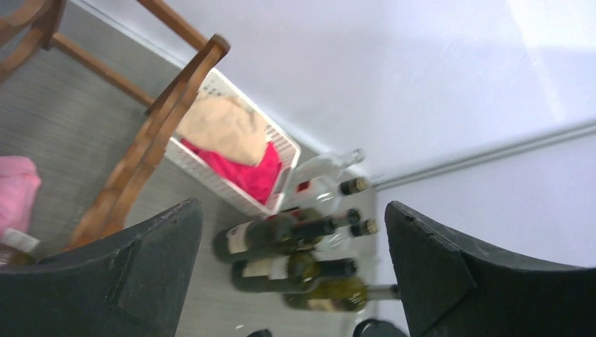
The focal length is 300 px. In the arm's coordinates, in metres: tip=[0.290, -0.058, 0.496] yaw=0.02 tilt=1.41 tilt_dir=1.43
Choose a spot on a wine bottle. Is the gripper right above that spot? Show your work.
Wine bottle: at (261, 239)
Where the gripper would land: (74, 285)
Offset right in the image ≈ 0.220 m
Offset up in the image ≈ 0.080 m
Image right, in the arm's axes = (cos(yaw), sin(yaw)) = (cos(0.02), sin(0.02)) = (1.000, 0.020)
Image up, in the arm's axes = (-sin(yaw), cos(yaw)) = (-0.020, 1.000)
Move = offset right * image right + offset up * image up = 0.220 * (1.000, 0.020) + 0.080 * (-0.020, 1.000) = (0.218, 0.084) m
Target = tip + move = (0.290, -0.058) + (0.218, 0.084) = (0.508, 0.026) m
Length of the move = sqrt(0.218^2 + 0.084^2) = 0.234 m
Lined up (within 0.02 m)? 0.234 >= 0.02, so no
